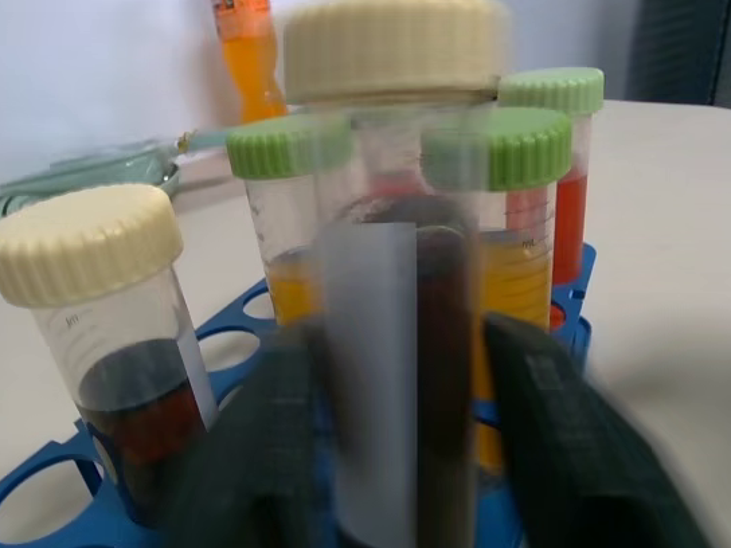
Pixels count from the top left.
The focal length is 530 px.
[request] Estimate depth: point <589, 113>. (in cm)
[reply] Roughly 18.8 cm from the viewpoint.
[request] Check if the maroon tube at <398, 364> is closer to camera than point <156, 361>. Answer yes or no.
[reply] Yes.
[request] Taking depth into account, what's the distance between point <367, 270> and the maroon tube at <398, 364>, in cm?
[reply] Approximately 1.6 cm.
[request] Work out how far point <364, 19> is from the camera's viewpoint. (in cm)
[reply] It's 7.5 cm away.
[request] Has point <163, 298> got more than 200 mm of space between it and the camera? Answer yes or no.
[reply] No.
